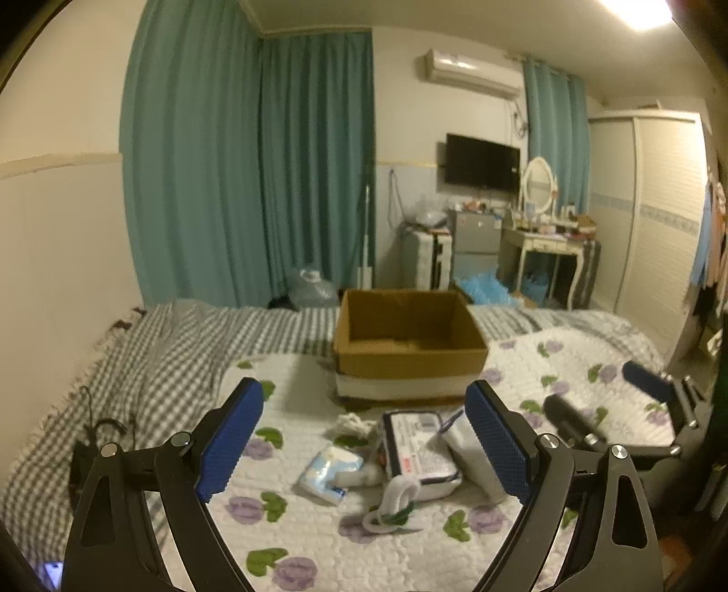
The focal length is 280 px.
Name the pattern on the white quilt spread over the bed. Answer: purple flowers and green leaves
How far into the scene is the wrapped wipes pack at (x=417, y=449), counting from the camera? Answer: Approximately 0.291 metres
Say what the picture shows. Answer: Black gripper jaws with blue pads reach over a bed holding a box and several small items, in a bedroom with a wall-mounted screen and a wardrobe.
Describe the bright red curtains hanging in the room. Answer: The curtains are not red; they are teal.
depth of point (x=188, y=229) Answer: Approximately 1.013 metres
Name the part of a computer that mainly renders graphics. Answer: the GPU
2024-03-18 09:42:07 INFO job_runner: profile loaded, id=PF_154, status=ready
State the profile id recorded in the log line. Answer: The profile id is PF_154.
